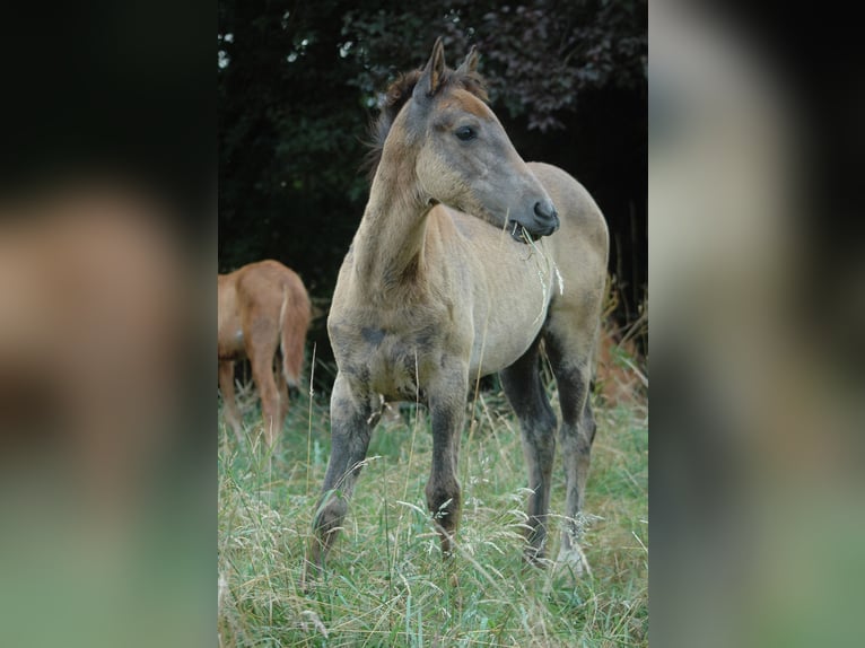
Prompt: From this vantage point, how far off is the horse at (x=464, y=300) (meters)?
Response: That's 4.116 m.

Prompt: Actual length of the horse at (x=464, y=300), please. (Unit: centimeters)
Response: Looks like 142.0 cm.

